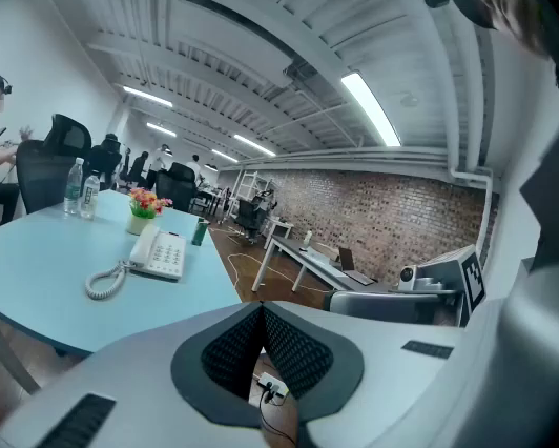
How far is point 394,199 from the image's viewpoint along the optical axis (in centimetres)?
248.2

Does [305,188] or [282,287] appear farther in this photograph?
[305,188]

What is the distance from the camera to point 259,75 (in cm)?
162.9

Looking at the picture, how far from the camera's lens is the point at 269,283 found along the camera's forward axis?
7.263 ft

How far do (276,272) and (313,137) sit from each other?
319.6 cm

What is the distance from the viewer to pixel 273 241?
5.789 feet

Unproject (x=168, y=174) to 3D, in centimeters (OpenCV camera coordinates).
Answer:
(-115.1, -52.7, 138.5)

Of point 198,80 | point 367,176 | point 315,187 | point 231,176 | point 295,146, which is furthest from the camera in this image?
point 231,176

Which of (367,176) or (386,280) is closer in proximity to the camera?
(386,280)

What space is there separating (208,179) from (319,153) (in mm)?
3779

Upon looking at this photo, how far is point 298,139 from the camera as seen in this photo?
11.149 feet

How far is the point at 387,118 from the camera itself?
53.91 inches

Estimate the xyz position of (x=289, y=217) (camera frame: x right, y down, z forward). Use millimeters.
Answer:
(276, -188, 4350)

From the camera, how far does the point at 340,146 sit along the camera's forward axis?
138.69 inches

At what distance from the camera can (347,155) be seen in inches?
114.05

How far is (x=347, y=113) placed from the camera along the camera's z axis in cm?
215.8

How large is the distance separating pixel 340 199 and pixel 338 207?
18.8 cm

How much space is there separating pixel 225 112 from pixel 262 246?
3.701 m

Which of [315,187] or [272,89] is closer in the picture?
[272,89]

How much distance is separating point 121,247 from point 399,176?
3.537 meters

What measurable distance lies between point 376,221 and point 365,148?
4.260ft

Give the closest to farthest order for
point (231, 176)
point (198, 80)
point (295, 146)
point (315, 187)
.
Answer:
point (198, 80)
point (315, 187)
point (295, 146)
point (231, 176)

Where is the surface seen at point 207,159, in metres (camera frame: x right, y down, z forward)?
(-2.549, -2.332, 5.076)
